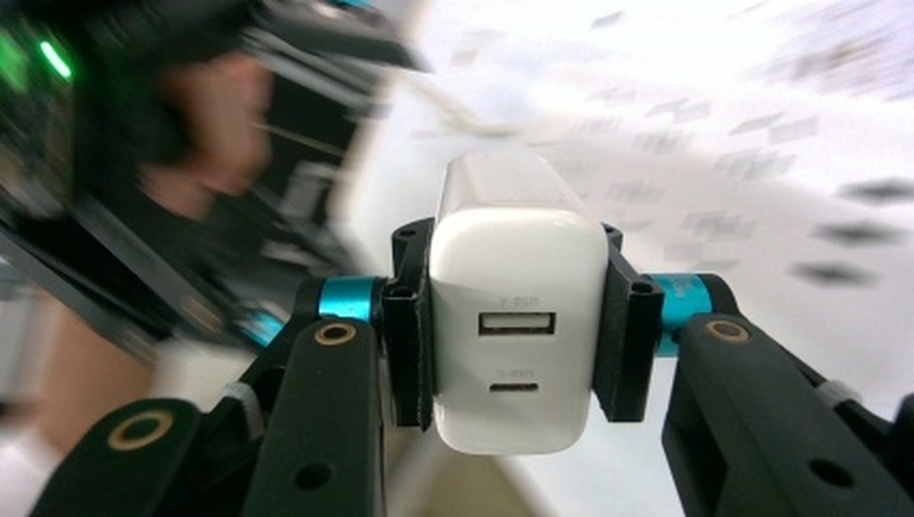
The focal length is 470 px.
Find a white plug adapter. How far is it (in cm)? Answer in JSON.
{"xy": [518, 255], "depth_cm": 8.3}
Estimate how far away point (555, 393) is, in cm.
9.3
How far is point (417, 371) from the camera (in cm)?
8.2
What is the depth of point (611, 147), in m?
0.222
